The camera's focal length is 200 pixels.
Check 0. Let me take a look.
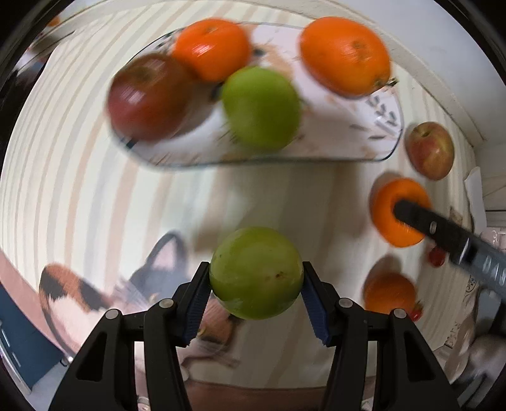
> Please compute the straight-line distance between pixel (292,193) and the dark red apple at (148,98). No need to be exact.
5 in.
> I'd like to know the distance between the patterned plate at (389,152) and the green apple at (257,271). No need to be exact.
6 in.
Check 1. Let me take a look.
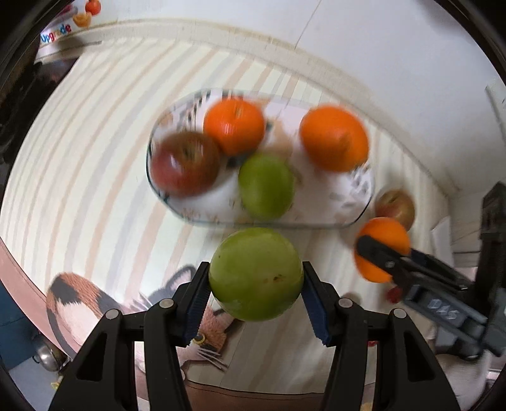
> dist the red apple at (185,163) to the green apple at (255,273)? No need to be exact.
4 in.
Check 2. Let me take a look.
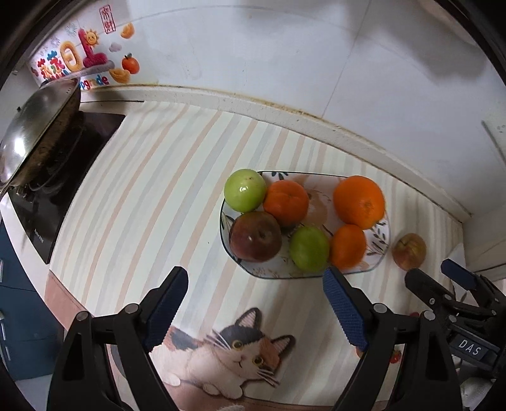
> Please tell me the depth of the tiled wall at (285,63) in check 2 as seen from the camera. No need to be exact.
9 in.
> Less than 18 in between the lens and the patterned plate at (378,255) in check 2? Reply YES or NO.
YES.
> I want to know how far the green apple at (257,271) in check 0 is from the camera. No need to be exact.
3 in.
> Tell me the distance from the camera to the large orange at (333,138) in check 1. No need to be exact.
7 in.
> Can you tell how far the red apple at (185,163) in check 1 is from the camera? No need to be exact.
5 in.
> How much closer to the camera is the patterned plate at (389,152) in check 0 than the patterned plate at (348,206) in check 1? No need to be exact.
3 in.
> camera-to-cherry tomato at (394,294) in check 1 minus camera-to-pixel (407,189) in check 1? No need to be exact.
-2 in.
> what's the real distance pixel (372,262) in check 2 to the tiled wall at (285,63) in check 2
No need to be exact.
13 in.
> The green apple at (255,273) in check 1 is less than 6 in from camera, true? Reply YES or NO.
YES.
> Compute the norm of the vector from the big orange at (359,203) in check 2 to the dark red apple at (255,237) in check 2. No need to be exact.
6 in.
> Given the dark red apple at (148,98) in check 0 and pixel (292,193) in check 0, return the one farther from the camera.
Pixel (292,193) in check 0.
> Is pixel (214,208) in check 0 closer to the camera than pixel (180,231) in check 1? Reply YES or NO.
YES.
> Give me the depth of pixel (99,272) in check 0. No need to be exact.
5 in.
